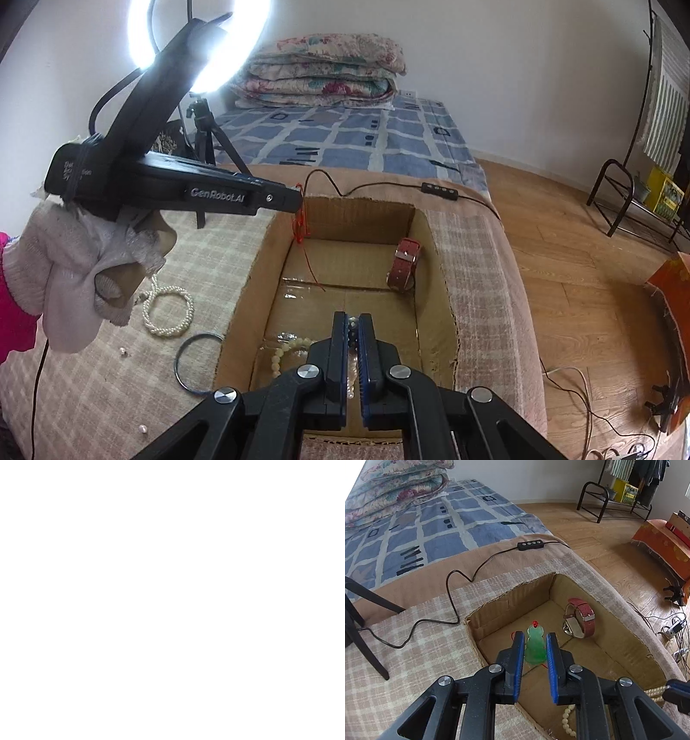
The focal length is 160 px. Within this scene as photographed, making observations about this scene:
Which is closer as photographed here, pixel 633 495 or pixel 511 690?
pixel 511 690

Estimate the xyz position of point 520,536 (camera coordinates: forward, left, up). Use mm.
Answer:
(423, -5, 171)

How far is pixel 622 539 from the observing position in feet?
4.067

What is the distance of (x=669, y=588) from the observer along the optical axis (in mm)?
814

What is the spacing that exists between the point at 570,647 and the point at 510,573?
18.4 centimetres

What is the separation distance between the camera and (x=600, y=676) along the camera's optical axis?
204mm

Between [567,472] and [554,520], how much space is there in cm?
74.0

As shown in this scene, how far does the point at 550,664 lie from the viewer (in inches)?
3.45

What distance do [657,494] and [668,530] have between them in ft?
5.059

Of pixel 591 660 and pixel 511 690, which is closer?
pixel 511 690

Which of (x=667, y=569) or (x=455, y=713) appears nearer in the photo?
(x=455, y=713)

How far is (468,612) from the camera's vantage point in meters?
0.267

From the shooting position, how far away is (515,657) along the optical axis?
0.092 m

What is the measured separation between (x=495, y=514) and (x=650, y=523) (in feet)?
4.302

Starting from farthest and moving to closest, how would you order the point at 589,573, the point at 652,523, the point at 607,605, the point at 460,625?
the point at 652,523
the point at 589,573
the point at 607,605
the point at 460,625

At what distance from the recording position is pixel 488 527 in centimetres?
47.6

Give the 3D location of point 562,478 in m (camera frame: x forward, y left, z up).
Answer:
(1.374, -0.446, 1.321)

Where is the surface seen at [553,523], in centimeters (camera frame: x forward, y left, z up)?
(122.3, -28.2, 62.5)

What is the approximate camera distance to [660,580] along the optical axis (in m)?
0.926

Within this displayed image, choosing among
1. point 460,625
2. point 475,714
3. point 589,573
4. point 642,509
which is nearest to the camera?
point 475,714

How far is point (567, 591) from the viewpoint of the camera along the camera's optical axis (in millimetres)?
256

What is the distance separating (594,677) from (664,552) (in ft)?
5.051

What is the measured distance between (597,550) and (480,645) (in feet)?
3.627
